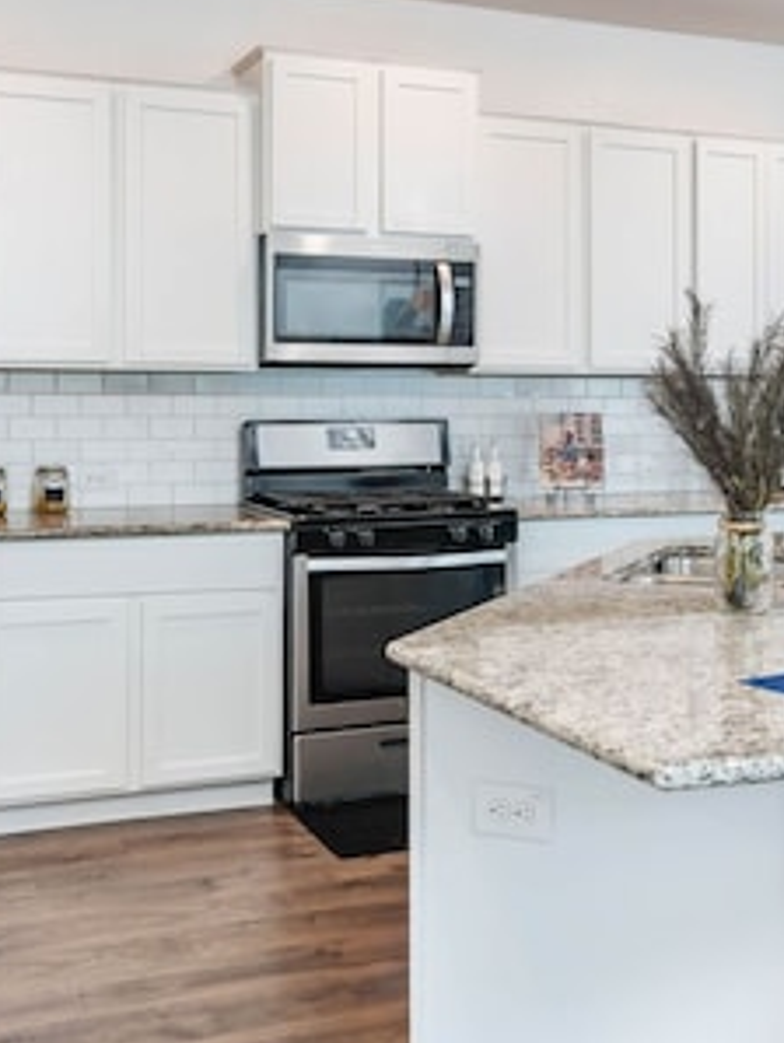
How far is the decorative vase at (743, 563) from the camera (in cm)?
253.5
